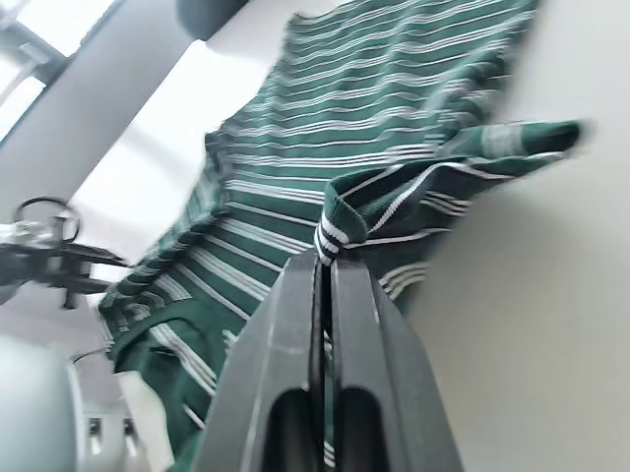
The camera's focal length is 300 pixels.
Now determine: the striped cuff at pixel (329, 237) or the point at (300, 94), which is farther from the camera? Tell me briefly.

The point at (300, 94), by depth.

Now determine: the point at (522, 51) or the point at (418, 72), which is farther from the camera? Tell me briefly.

The point at (418, 72), by depth.

Now determine: the point at (286, 250) or the point at (109, 324), which is farther from the camera? Tell me briefly.

The point at (109, 324), by depth.

Now determine: the point at (220, 293) or the point at (365, 316), which is farther from the camera? Tell me briefly.

The point at (220, 293), by depth.

Find the real distance, not the image one, between the point at (300, 94) and the striped cuff at pixel (329, 237). Tell me briefly.

Roughly 27.8 centimeters.

